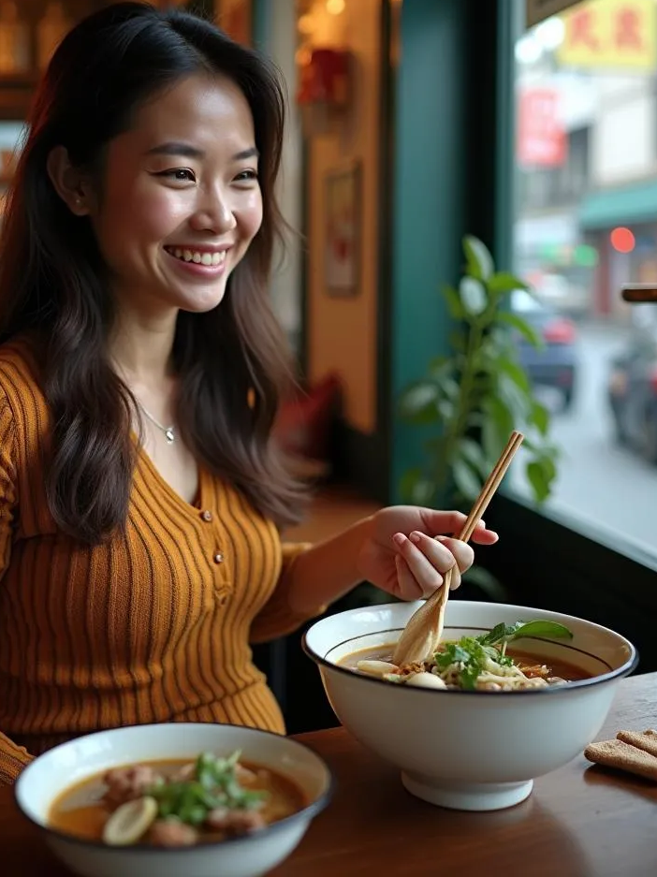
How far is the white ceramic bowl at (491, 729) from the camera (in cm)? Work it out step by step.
Endpoints: (303, 635), (633, 668)
Real size ≈ 25.4 cm
Apparent size = √((633 - 303)² + (668 - 635)²) = 332 px
Focal length ≈ 1130 px
Depth = focal length · real size / apparent size = 1130 · 25.4 / 332 = 86.5 cm
